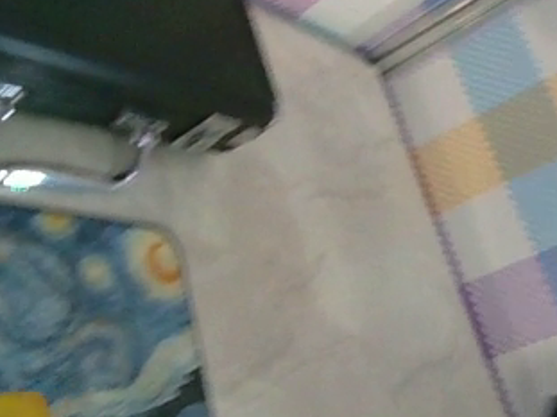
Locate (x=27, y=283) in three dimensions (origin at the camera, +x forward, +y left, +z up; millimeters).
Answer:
(258, 88, -26)

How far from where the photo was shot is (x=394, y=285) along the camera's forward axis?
2.091ft

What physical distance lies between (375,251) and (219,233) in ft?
0.678

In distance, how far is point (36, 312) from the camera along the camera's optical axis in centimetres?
25.6

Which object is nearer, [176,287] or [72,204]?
[176,287]

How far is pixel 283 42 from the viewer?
67.1 cm

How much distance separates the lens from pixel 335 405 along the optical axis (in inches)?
19.53

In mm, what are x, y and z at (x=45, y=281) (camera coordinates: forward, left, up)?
(264, 84, -26)

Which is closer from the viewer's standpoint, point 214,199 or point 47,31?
point 47,31

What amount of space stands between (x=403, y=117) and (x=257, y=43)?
0.425m

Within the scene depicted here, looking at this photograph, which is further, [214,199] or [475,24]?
[475,24]

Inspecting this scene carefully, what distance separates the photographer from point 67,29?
1.122 feet

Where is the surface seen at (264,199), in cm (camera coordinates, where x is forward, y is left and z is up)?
(53.3, 1.0, 0.7)

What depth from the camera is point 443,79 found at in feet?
2.761

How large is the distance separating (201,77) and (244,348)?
169 mm

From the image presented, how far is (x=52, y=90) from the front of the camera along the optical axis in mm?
356

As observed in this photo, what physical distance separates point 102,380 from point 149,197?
18.7 cm

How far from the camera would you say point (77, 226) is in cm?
28.5

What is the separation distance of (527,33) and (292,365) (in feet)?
1.679

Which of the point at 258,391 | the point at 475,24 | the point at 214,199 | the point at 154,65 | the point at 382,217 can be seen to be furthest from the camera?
the point at 475,24

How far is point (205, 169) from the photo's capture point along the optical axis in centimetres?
49.3

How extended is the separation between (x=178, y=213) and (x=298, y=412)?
0.150 m

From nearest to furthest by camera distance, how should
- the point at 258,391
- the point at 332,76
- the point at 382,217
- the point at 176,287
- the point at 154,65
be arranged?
the point at 176,287
the point at 154,65
the point at 258,391
the point at 382,217
the point at 332,76
